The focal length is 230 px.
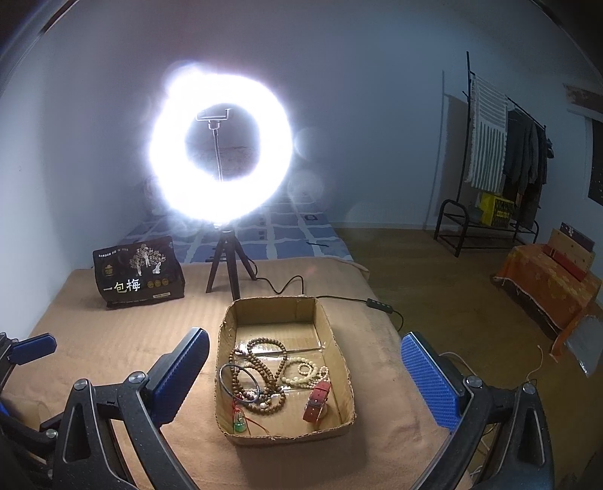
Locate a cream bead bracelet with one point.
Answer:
(305, 373)

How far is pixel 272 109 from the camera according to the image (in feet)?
1.085

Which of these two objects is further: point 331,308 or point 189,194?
point 331,308

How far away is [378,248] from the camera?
1613 millimetres

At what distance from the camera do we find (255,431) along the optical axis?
0.254 meters

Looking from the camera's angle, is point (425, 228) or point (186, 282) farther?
point (425, 228)

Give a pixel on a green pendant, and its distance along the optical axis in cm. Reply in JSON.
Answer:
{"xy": [239, 425], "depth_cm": 25.8}

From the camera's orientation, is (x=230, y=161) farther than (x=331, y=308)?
Yes

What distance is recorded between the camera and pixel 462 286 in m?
1.180

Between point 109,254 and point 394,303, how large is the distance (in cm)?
115.0

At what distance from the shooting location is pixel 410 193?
1834 millimetres

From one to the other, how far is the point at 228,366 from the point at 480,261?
1930mm

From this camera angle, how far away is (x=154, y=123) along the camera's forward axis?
1.026 metres

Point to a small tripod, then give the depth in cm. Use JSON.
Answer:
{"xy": [233, 267], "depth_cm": 48.1}

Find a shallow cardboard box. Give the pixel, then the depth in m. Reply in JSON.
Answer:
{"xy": [338, 356], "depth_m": 0.330}

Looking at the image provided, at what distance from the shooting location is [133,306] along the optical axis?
18.27 inches

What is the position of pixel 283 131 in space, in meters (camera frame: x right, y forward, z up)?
(-0.035, 0.353, 0.224)

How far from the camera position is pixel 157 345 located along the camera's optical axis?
37.5 centimetres

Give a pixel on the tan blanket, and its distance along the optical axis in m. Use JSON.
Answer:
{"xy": [113, 351], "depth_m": 0.335}

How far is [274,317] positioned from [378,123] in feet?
5.592

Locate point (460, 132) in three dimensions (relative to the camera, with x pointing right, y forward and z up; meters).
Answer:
(1.467, 1.548, 1.211)

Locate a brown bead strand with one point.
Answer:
(260, 371)

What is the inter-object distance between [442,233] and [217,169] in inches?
84.39
